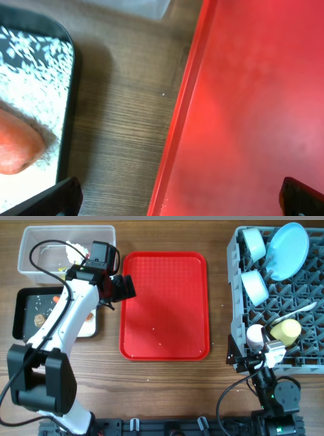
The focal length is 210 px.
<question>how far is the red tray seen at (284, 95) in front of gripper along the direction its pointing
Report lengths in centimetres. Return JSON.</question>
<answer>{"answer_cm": 13.0}</answer>
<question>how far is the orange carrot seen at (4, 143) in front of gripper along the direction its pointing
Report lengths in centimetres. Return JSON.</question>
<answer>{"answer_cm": 5.2}</answer>
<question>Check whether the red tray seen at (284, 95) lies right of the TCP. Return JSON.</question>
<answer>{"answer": true}</answer>
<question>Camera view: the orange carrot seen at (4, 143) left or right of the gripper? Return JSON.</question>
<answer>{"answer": "left"}</answer>
